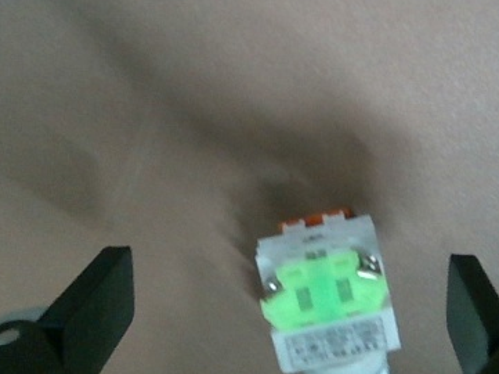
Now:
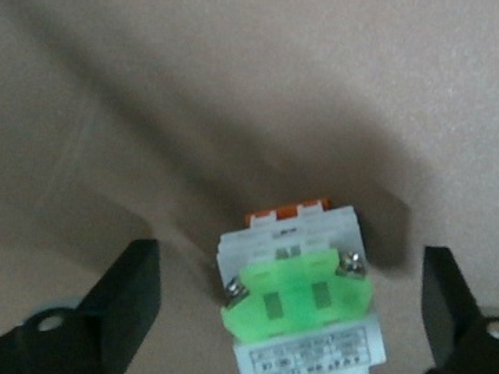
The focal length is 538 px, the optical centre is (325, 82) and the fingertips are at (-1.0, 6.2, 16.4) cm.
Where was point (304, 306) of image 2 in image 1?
[331, 300]
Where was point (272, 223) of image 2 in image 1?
[302, 230]
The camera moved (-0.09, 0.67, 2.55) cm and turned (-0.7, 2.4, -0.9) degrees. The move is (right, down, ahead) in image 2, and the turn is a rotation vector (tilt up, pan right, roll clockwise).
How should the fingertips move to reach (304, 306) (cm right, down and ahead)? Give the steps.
Match in image 1: (331, 300)
Lens distortion: small, but the point shifts too little to triangulate reliably
Depth ≈ 12.9 cm
Right of the camera = (x − centre x) × depth / focal length = (304 − 325) × 12.9 / 538 = -0.5 cm
Down from the camera = (y − centre y) × depth / focal length = (306 − 82) × 12.9 / 538 = 5.4 cm
Offset = (right, down, depth) − fingertips = (-0.5, 5.4, 12.9) − (-1.0, 6.2, 16.4) = (0.5, -0.8, -3.5) cm
Would the fingertips close on that exact spot? maybe
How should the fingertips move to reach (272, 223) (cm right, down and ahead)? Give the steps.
Match in image 1: (302, 230)
Lens distortion: small
With the camera's turn undone = (302, 230) rotated by (0.7, -2.4, 0.9) degrees = (277, 223)
Disparity in x = 277 − 272 = 5 px, too small to triangulate
Depth ≈ 14.6 cm
Right of the camera = (x − centre x) × depth / focal length = (272 − 325) × 14.6 / 538 = -1.4 cm
Down from the camera = (y − centre y) × depth / focal length = (223 − 82) × 14.6 / 538 = 3.8 cm
Offset = (right, down, depth) − fingertips = (-1.4, 3.8, 14.6) − (-1.0, 6.2, 16.4) = (-0.4, -2.4, -1.8) cm
Would the fingertips close on that exact spot? no
